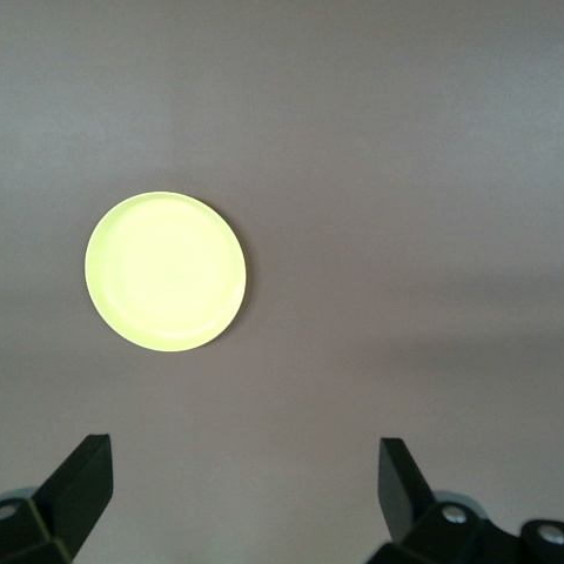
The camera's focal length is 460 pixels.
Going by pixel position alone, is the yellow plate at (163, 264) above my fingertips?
yes
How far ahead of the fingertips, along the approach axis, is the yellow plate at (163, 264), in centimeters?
37.3 centimeters
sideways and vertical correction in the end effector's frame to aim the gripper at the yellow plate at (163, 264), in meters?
left 0.121 meters / up 0.039 meters
